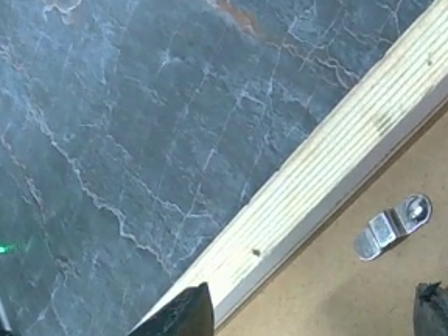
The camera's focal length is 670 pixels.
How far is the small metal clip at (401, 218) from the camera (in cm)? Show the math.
Actual size ≈ 2.2 cm
Edges: (355, 251), (429, 199)
Size in pixels = √((429 - 355)² + (251 - 199)²) = 90 px
Depth = focal length · actual size / size in pixels = 670 · 2.2 / 90 = 16.4 cm
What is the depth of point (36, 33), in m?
0.28
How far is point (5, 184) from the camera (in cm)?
29.0
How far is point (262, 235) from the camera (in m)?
0.17
